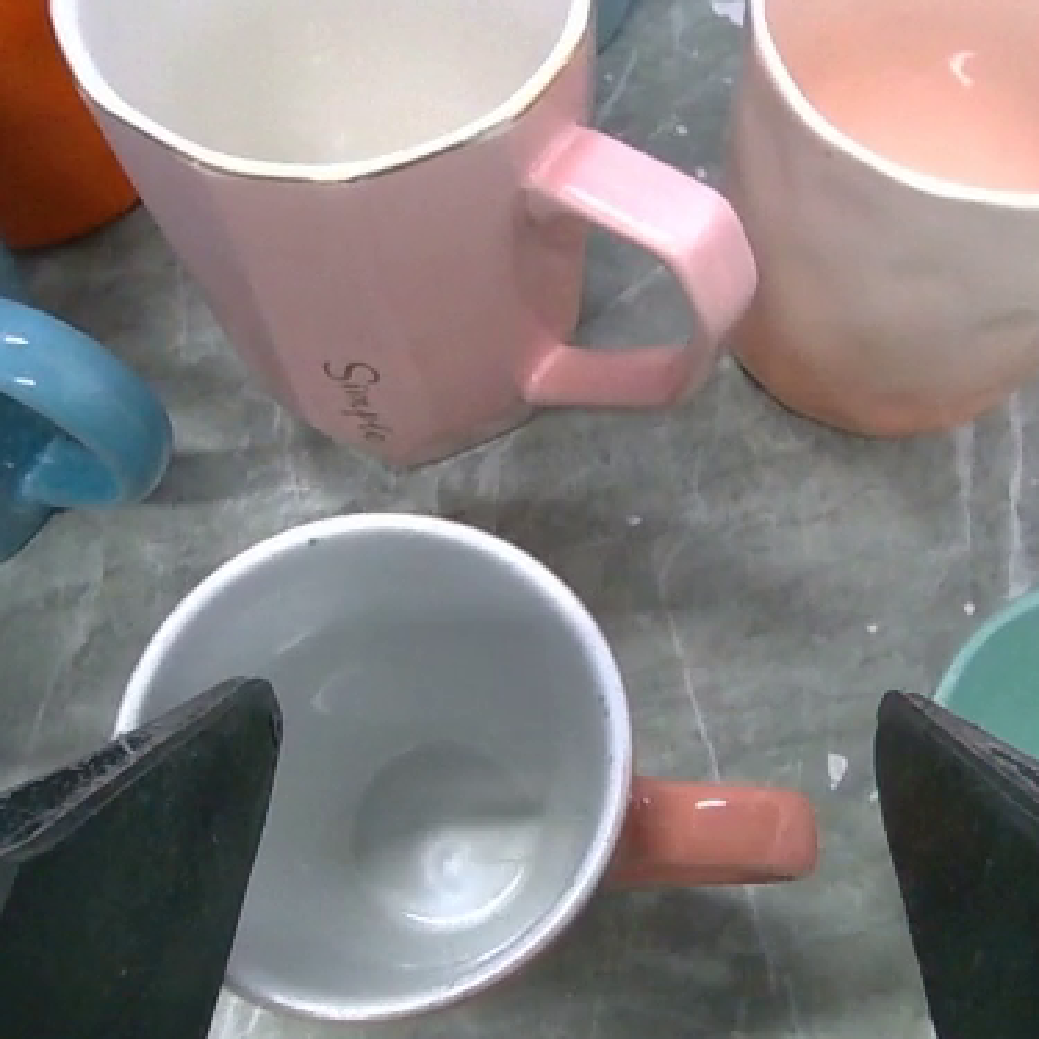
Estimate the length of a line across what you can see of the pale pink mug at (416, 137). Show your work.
Actual size ≈ 7.4 cm
Opposite edges: (181, 254), (591, 51)
Size in the image = √((591 - 181)² + (254 - 51)²) = 458 px
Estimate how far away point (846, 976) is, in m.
0.216
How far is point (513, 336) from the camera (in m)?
0.206
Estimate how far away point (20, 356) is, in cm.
16.8
